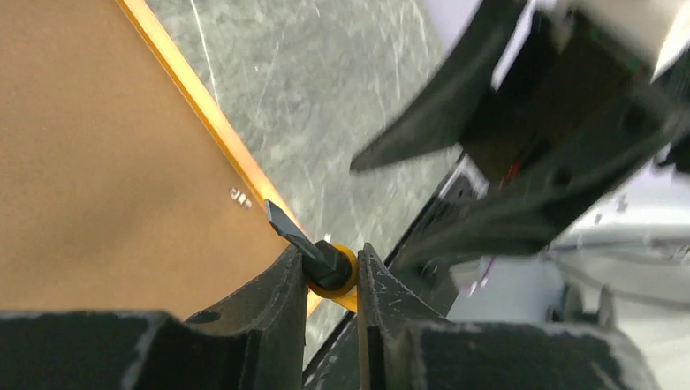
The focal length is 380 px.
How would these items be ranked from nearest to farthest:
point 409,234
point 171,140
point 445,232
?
point 445,232 → point 171,140 → point 409,234

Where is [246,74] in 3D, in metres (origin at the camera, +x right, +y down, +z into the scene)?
(-0.092, -0.114, 0.363)

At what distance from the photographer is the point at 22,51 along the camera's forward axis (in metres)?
0.239

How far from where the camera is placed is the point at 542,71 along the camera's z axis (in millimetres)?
189

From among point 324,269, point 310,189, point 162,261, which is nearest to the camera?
point 324,269

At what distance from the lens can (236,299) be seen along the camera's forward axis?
88 millimetres

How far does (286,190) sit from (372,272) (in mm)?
273

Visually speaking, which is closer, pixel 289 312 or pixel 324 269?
pixel 289 312

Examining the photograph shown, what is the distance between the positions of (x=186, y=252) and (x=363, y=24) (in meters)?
0.374

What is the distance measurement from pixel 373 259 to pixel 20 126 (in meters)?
0.240

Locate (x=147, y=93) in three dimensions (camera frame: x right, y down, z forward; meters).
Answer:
(-0.147, -0.076, 0.286)

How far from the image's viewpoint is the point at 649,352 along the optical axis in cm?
100.4

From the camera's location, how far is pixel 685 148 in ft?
0.718

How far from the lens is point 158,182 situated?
279 mm

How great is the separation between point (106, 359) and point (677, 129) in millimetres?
178

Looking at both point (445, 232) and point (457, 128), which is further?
point (457, 128)

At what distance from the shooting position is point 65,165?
0.794 feet

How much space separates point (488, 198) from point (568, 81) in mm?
65

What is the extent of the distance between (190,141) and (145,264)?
99mm

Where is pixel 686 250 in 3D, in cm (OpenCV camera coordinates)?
(59.2, 9.5, 64.0)

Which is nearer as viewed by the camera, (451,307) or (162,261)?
(162,261)

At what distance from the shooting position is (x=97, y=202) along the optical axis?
0.250 metres

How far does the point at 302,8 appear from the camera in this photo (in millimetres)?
431
